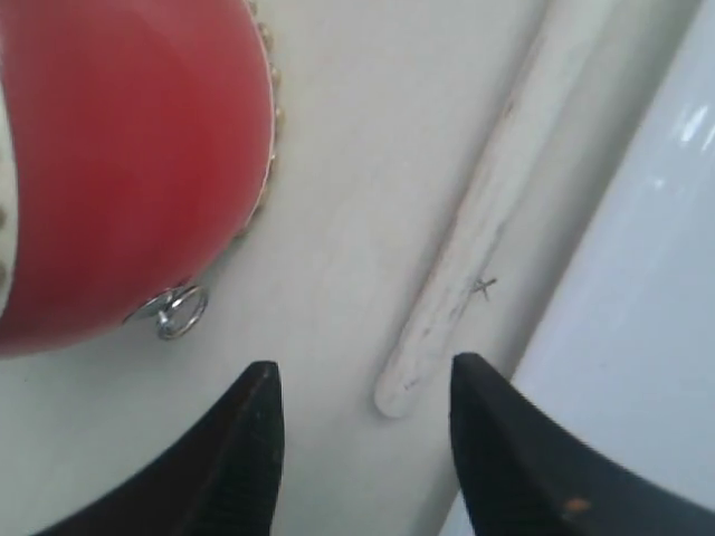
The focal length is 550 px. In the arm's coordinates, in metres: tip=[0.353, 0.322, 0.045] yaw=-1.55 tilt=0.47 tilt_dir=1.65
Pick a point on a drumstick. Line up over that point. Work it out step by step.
Drumstick: at (469, 247)
Spot straight below the gripper: (444, 298)
Error right in the image ≈ 0.005 m
Error up in the image ≈ 0.017 m
Image right, in the arm's axes = (cos(yaw), sin(yaw)) = (cos(-1.55), sin(-1.55)) = (0.021, -1.000)
Image up, in the arm's axes = (-sin(yaw), cos(yaw)) = (1.000, 0.021)
Move = error right × image right + error up × image up = 0.005 × (0.021, -1.000) + 0.017 × (1.000, 0.021) = (0.017, -0.005) m
Goal = tip + move = (0.353, 0.322) + (0.017, -0.005) = (0.370, 0.317) m
Length of the move = √(0.017² + (-0.005)²) = 0.018 m
Lined up already (within 0.02 m)? 0.018 < 0.02, so yes
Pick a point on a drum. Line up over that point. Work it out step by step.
Drum: at (113, 168)
Spot straight below the gripper: (444, 298)
Error right in the image ≈ -0.049 m
Error up in the image ≈ 0.048 m
Image right, in the arm's axes = (cos(yaw), sin(yaw)) = (cos(-1.55), sin(-1.55)) = (0.021, -1.000)
Image up, in the arm's axes = (-sin(yaw), cos(yaw)) = (1.000, 0.021)
Move = error right × image right + error up × image up = -0.049 × (0.021, -1.000) + 0.048 × (1.000, 0.021) = (0.047, 0.050) m
Goal = tip + move = (0.353, 0.322) + (0.047, 0.050) = (0.400, 0.372) m
Length of the move = √(0.047² + 0.050²) = 0.069 m
Lined up already (within 0.02 m)? 0.069 ≥ 0.02, so no
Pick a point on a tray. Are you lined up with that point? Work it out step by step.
Tray: at (654, 336)
Spot straight below the gripper: (444, 298)
Error right in the image ≈ 0.057 m
Error up in the image ≈ 0.002 m
Image right, in the arm's axes = (cos(yaw), sin(yaw)) = (cos(-1.55), sin(-1.55)) = (0.021, -1.000)
Image up, in the arm's axes = (-sin(yaw), cos(yaw)) = (1.000, 0.021)
Move = error right × image right + error up × image up = 0.057 × (0.021, -1.000) + 0.002 × (1.000, 0.021) = (0.003, -0.057) m
Goal = tip + move = (0.353, 0.322) + (0.003, -0.057) = (0.356, 0.265) m
Length of the move = √(0.003² + (-0.057)²) = 0.057 m
Lined up (within 0.02 m)? 0.057 ≥ 0.02, so no
